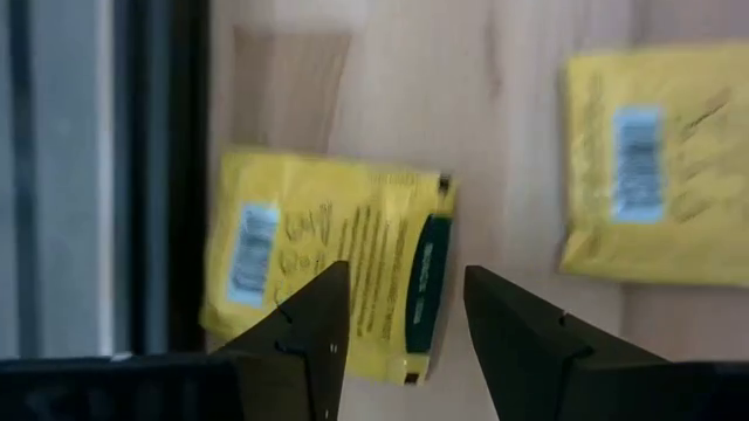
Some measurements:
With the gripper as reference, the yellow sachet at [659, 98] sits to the right.
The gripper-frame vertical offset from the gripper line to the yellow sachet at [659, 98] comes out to 0.050 m up.
